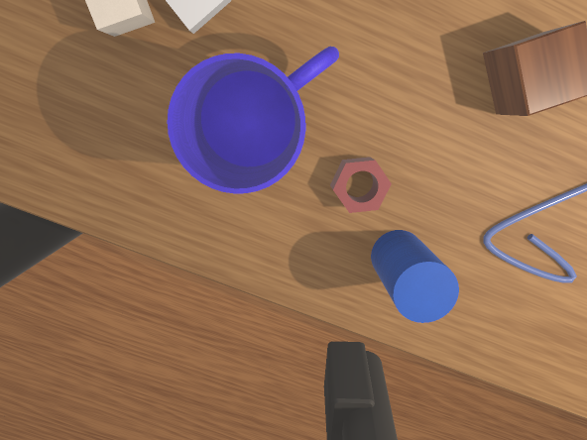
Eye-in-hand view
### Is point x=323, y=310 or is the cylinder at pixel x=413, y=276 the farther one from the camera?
point x=323, y=310

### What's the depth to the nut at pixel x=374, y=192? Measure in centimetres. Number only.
33.9

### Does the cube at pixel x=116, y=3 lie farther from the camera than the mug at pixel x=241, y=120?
no

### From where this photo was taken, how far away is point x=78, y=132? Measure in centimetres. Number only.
33.5

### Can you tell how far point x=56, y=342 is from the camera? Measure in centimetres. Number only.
120.5

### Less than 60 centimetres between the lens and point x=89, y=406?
no

